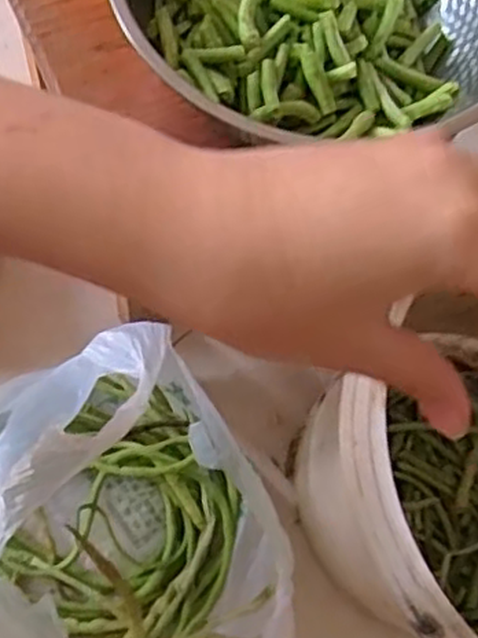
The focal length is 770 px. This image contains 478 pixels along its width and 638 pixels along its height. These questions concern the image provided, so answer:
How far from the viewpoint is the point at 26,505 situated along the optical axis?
1.613 ft

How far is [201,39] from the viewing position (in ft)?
1.408

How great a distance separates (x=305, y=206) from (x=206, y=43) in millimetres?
272

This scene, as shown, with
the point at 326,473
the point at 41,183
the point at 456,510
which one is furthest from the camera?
the point at 456,510

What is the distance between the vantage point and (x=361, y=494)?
0.424 metres

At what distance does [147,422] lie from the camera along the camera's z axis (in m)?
0.660

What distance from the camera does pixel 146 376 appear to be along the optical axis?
0.510 m

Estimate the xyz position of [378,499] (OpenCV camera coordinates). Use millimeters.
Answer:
(71, 93, 416)

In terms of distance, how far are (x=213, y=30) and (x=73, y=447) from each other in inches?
10.35

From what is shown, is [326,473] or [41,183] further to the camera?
[326,473]

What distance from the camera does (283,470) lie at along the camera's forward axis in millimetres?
691

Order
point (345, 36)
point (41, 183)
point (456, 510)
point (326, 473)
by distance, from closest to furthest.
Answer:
point (41, 183) → point (345, 36) → point (326, 473) → point (456, 510)

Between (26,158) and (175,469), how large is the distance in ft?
1.572

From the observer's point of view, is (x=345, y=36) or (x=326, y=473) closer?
(x=345, y=36)

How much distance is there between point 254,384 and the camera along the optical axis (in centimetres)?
72.4

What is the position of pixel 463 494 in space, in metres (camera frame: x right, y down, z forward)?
(0.184, 0.143, 0.668)

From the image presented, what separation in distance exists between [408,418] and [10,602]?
14.80 inches

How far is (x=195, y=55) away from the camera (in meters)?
0.421

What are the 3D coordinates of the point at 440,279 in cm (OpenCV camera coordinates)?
(4.9, -1.0, 19.5)

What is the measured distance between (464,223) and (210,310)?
0.065 meters

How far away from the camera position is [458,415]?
0.242 m

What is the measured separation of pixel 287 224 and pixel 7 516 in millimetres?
379

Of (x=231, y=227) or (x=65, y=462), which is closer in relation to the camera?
(x=231, y=227)
